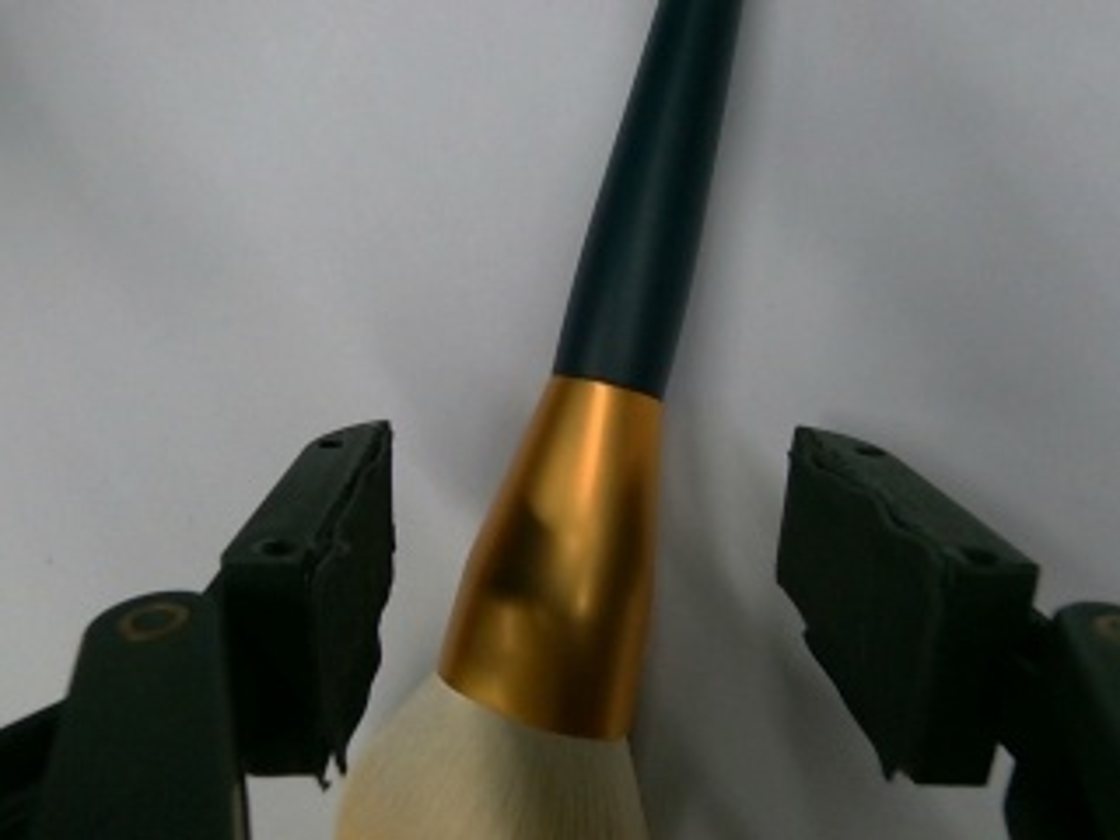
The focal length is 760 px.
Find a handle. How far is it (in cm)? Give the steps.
Position in the image: (649, 211)
Edges: (608, 177), (703, 200)
Span in pixels = √((703 - 608)² + (200 - 177)²) = 98 px
Actual span ≈ 1.4 cm
Distance = focal length × actual span / span in pixels = 760 × 1.4 / 98 = 10.9 cm
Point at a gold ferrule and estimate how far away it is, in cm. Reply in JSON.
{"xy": [568, 540], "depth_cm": 10.1}
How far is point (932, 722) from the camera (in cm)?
6.6
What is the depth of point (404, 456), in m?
0.129
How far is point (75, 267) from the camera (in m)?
0.145
